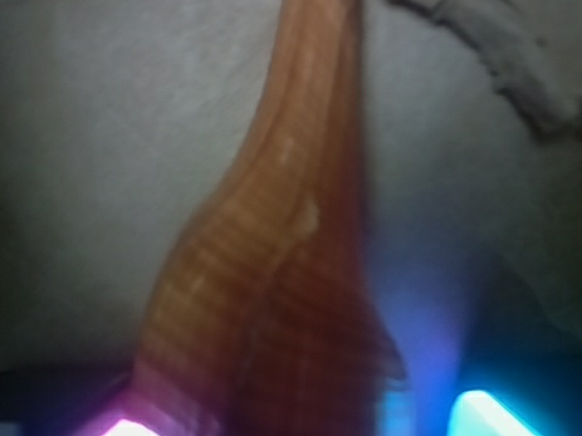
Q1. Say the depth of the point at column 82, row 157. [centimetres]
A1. roughly 8.1 centimetres

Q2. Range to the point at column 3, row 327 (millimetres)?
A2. roughly 89 millimetres

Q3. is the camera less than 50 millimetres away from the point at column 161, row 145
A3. no

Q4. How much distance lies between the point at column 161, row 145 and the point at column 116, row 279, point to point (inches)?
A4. roughly 1.1 inches

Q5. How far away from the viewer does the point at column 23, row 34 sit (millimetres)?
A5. roughly 78 millimetres

